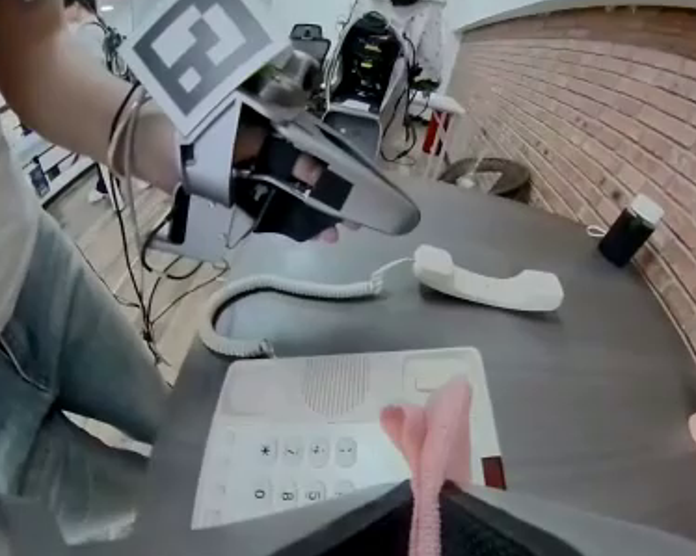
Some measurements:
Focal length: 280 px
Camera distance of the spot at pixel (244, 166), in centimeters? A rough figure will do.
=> 17cm
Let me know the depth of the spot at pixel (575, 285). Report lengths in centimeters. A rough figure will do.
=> 38cm
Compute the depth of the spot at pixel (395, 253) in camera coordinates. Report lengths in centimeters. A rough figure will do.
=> 39cm
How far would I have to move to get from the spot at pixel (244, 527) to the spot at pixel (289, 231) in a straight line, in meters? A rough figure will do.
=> 0.20m
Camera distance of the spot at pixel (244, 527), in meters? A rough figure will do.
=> 0.06m
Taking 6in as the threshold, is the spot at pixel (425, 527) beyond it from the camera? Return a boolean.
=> false
